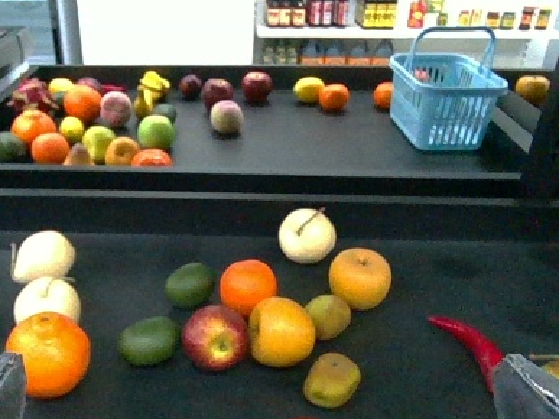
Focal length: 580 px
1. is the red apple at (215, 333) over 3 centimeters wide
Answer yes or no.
yes
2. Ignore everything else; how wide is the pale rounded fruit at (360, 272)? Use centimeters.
8.6 centimeters
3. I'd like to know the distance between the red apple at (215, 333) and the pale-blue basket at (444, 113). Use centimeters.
92.5 centimeters
